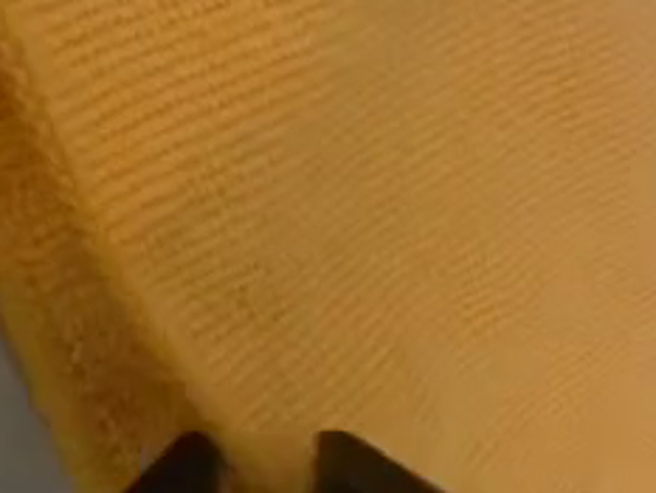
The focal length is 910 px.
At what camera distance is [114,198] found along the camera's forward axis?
0.100 m

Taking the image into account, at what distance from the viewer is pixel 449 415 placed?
140 mm

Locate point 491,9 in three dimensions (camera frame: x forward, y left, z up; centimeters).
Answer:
(13.8, -2.3, 3.4)

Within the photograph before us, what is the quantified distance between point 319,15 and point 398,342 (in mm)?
46

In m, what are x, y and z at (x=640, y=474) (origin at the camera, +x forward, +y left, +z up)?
(0.172, -0.056, -0.042)

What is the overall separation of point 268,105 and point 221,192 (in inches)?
0.50

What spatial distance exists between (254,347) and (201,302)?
0.010 metres

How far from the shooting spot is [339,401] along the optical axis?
125 mm

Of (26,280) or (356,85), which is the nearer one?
(26,280)

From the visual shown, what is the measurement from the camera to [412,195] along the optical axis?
132 millimetres

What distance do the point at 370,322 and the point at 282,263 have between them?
0.058 feet

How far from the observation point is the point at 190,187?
0.351 feet

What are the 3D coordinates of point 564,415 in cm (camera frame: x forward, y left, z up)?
(15.7, -3.9, -2.8)

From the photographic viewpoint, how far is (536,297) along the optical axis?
0.150 meters

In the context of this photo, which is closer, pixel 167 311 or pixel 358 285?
pixel 167 311

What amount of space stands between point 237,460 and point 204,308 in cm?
2.0

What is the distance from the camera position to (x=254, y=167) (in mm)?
113

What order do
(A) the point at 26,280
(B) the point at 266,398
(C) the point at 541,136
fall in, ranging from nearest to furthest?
(A) the point at 26,280
(B) the point at 266,398
(C) the point at 541,136

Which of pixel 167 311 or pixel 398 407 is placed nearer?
pixel 167 311

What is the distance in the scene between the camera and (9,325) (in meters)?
0.094

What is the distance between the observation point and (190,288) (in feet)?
0.352

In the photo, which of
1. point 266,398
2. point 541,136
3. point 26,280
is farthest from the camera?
point 541,136

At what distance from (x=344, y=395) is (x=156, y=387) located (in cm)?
3.1
